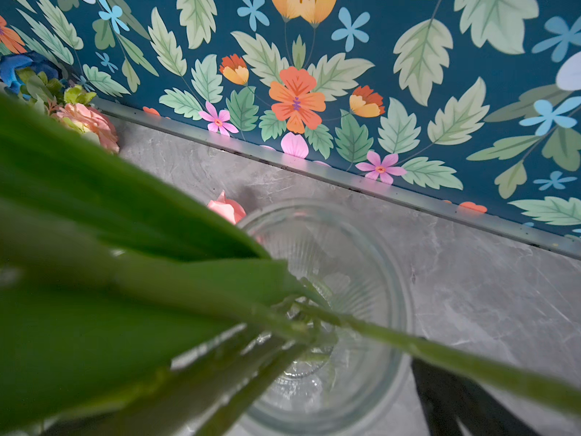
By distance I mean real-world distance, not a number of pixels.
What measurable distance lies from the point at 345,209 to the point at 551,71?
205 millimetres

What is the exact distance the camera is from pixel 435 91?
0.755 ft

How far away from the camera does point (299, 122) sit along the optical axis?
31.3 centimetres

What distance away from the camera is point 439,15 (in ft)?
0.61

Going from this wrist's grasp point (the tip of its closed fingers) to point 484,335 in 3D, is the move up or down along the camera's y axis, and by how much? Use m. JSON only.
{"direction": "down", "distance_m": 0.065}

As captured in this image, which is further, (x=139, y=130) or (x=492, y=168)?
(x=139, y=130)

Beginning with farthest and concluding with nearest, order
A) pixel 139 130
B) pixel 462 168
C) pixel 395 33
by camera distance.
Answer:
pixel 139 130 > pixel 462 168 > pixel 395 33

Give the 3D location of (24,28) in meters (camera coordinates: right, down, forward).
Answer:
(-0.388, -0.256, 0.336)

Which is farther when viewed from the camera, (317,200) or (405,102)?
(317,200)

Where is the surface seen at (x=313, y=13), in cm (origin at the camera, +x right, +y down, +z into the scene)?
(2.0, -16.7, 21.0)

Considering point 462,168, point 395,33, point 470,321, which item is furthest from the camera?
point 462,168

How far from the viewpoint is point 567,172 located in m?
0.25

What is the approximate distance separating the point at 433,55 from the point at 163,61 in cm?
30.6

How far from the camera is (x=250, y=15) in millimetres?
228

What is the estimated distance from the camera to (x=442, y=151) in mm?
279

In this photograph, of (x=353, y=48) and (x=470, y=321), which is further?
(x=470, y=321)

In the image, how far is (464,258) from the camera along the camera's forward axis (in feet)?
0.98

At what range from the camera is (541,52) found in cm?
18.5

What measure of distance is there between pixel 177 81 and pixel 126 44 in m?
0.07

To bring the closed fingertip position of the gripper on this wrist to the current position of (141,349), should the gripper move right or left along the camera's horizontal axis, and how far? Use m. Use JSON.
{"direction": "left", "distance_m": 0.033}

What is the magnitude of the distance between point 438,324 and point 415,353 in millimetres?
217

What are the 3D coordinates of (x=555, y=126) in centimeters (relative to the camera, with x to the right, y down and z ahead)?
(23.5, -7.6, 22.3)

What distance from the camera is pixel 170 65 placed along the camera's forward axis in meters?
0.31

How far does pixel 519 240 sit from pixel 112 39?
0.56m

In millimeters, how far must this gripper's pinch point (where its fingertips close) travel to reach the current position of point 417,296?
232

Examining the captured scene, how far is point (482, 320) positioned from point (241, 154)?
34.5cm

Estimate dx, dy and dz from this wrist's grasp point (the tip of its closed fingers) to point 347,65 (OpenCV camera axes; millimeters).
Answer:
(58, -187, 141)
